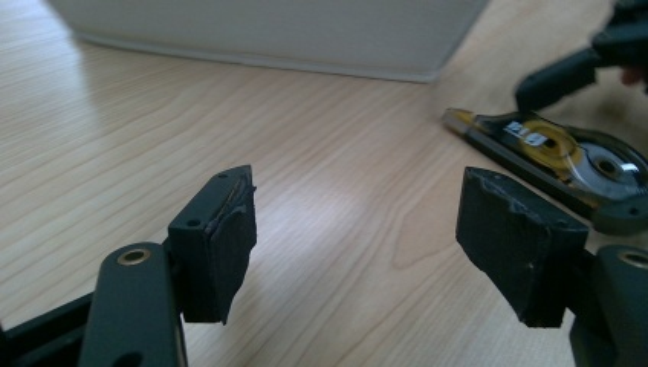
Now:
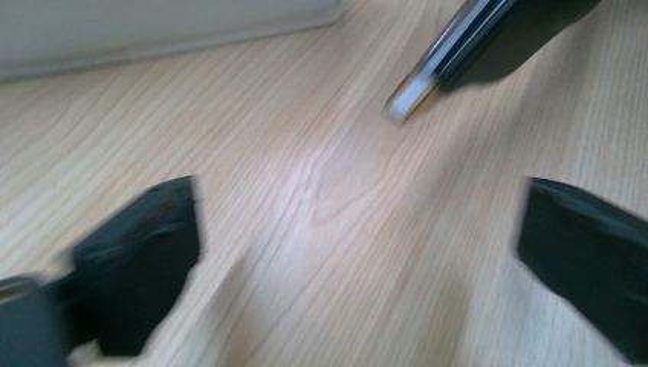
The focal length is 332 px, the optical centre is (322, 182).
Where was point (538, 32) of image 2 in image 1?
moved
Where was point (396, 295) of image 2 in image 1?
[458, 354]
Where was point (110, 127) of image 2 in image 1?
[217, 121]
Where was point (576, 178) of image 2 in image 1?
hidden
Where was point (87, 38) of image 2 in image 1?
[217, 36]
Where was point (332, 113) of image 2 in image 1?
[418, 167]
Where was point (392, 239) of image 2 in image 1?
[460, 299]
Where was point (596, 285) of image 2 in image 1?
on the gripper
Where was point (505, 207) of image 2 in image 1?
hidden
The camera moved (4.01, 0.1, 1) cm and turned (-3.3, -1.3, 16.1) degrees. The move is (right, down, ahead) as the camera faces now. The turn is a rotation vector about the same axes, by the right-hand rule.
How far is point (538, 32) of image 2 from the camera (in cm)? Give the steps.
In image 1: it moved, so can't triangulate
Depth ≈ 8.8 cm
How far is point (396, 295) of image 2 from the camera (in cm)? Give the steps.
In image 1: (458, 354)
Lens distortion: small
Corrected for the turn = (458, 354) rotated by (3.3, 1.3, -16.1) degrees = (503, 288)
Parallax in x = 503 - 396 = 107 px
Pixels from centre = 503 - 322 = 181 px
Depth = (focal length * move right - pixels from centre * move ahead) / parallax = (332 * 4.01 - 181 * 1) / 107 = (1331.32 - 181) / 107 = 1150.32 / 107 = 10.8 cm
